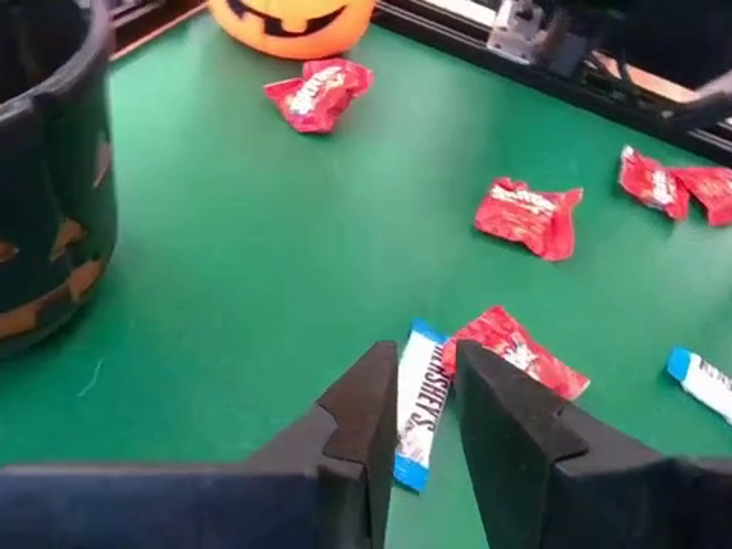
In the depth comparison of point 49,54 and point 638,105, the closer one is point 49,54.
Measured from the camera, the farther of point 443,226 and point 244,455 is point 443,226.
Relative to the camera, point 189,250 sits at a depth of 29.9 centimetres.
